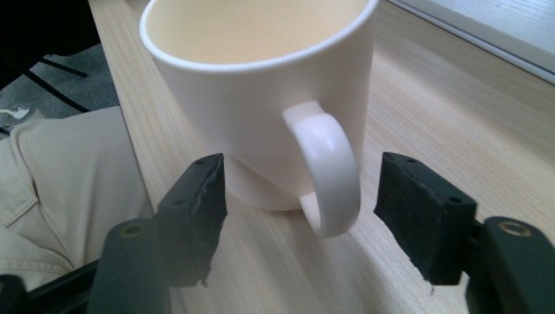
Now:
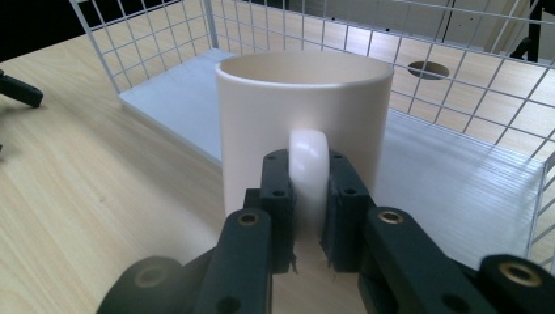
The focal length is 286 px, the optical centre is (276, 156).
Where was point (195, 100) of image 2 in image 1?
out of view
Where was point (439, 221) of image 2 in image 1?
out of view
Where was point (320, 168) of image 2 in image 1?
moved
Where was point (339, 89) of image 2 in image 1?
moved
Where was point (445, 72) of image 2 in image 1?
out of view
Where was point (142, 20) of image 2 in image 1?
out of view
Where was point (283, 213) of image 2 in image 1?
on the gripper
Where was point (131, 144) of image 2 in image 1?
out of view
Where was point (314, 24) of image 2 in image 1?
out of view
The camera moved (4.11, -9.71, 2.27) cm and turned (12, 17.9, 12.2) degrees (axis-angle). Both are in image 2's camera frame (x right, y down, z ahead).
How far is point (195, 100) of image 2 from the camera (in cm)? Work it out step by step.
Match in image 1: out of view, so can't triangulate
Depth by eye ≈ 31.4 cm
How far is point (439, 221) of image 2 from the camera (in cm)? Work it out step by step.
Match in image 1: out of view, so can't triangulate
Depth by eye ≈ 19.0 cm
